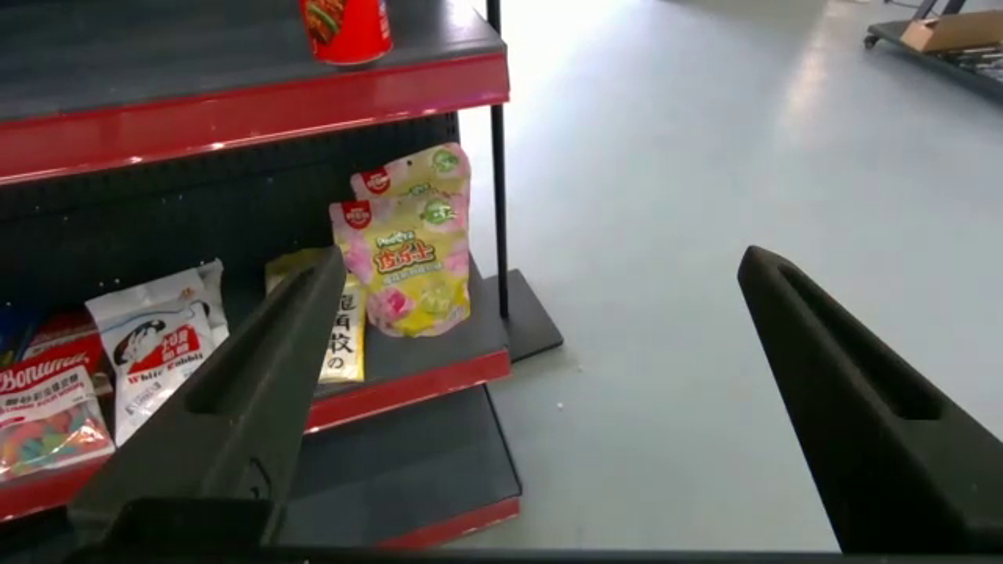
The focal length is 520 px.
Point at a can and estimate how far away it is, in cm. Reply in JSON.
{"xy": [361, 25], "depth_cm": 38.4}
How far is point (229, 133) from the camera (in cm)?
38.8
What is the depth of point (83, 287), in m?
0.791
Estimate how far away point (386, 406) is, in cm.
70.8
